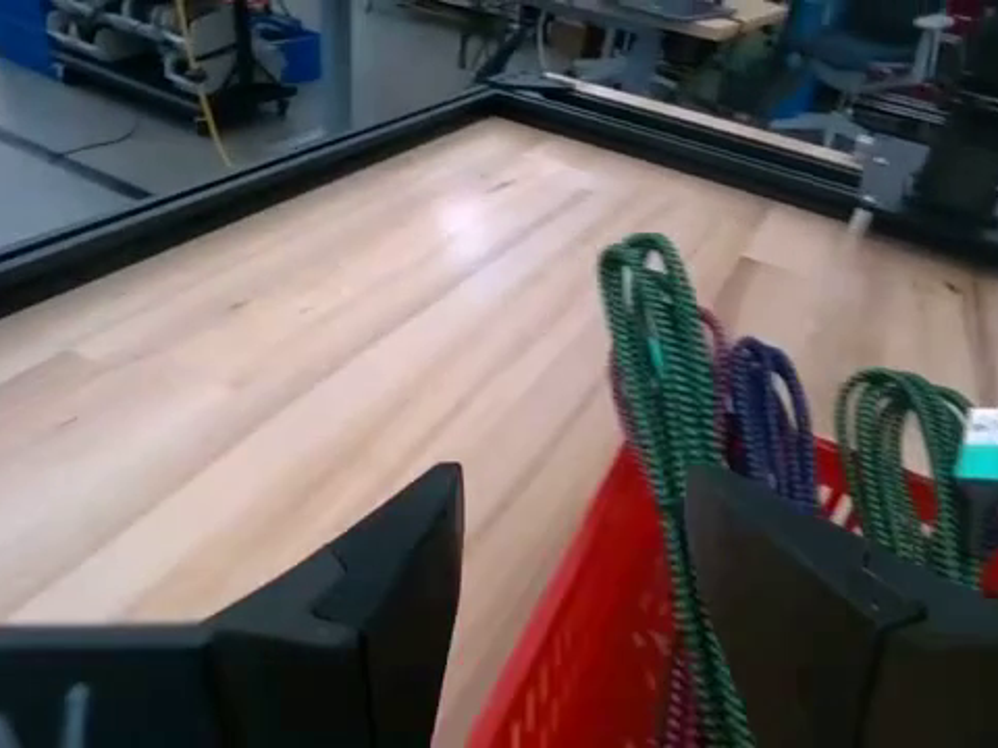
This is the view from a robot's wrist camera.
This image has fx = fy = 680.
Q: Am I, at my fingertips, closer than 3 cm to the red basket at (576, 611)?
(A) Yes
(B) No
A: (B)
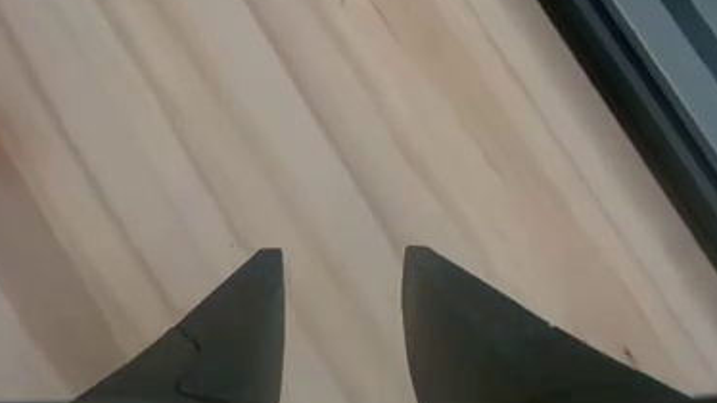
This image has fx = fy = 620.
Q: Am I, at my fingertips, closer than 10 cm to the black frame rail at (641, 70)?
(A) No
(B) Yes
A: (A)
